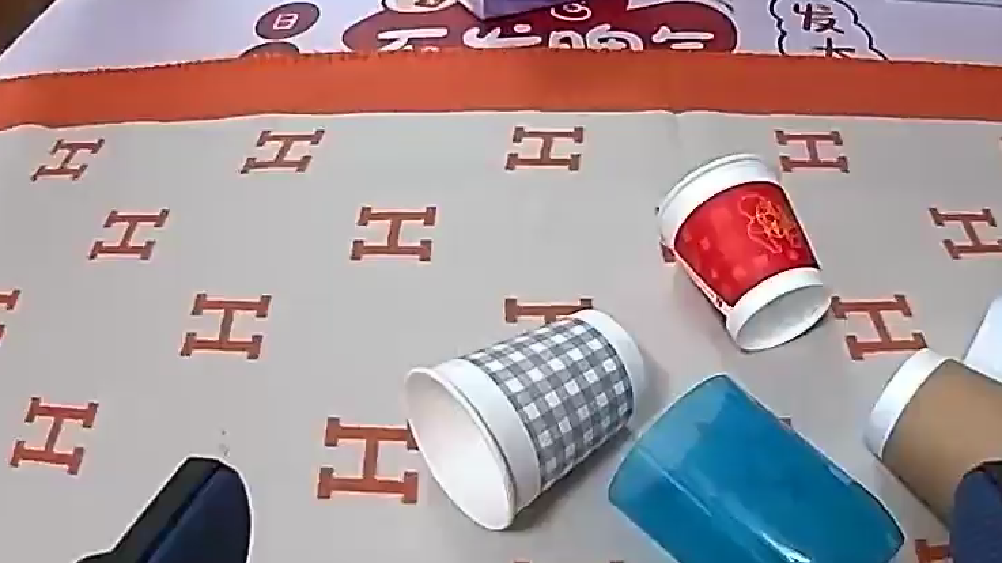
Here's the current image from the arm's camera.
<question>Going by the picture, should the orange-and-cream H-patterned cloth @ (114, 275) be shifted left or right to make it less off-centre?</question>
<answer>right</answer>
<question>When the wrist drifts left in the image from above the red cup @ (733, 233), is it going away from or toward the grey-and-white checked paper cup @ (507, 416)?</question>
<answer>toward</answer>
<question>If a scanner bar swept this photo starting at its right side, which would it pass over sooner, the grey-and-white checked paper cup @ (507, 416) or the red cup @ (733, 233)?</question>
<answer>the red cup</answer>
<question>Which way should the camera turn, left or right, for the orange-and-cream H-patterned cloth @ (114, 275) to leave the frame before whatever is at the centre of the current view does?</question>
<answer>right</answer>
